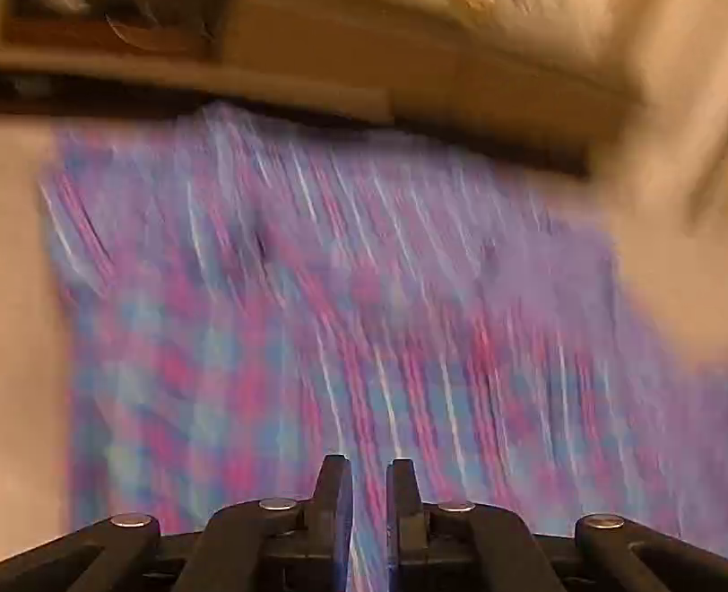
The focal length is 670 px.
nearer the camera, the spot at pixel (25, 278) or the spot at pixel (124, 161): The spot at pixel (25, 278).
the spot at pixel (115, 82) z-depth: 1404mm.
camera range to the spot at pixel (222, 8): 1370mm.
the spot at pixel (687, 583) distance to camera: 74mm.
